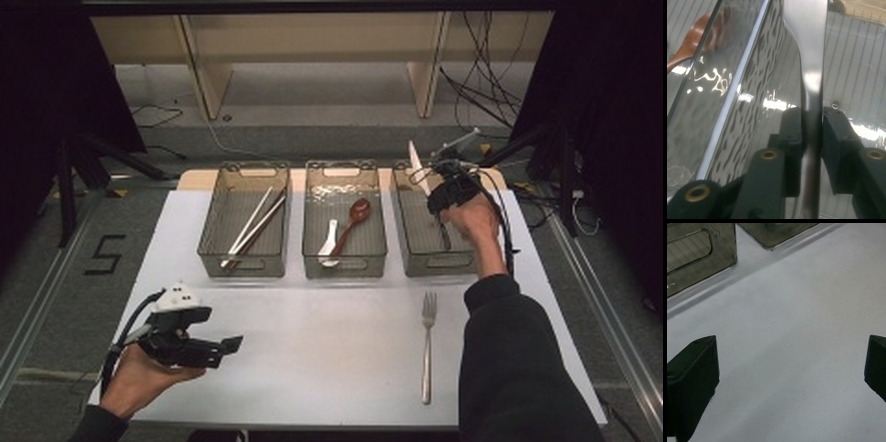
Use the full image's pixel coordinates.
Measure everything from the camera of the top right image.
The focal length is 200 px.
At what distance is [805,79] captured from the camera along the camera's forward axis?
3.30 inches

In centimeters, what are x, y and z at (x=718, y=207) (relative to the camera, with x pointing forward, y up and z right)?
(5.5, -2.7, -1.6)

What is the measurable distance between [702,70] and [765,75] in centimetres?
5.6

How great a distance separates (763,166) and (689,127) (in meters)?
0.127

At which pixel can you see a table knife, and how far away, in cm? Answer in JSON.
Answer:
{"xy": [808, 82], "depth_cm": 8.3}

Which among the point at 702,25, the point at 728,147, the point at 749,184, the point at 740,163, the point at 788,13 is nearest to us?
the point at 749,184

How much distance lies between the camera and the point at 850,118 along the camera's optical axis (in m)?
0.202

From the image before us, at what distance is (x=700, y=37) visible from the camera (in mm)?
213

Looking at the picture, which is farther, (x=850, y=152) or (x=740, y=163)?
(x=740, y=163)

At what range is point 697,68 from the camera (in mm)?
158

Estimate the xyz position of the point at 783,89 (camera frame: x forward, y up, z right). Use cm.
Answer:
(21.5, 2.1, 0.8)

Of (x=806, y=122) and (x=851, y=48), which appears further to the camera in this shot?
(x=851, y=48)

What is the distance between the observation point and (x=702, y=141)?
19.9 cm

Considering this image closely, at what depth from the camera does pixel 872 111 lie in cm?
20.2

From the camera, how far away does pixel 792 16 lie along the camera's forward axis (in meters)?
0.083

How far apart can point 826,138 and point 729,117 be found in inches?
3.02

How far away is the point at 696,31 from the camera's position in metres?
0.214
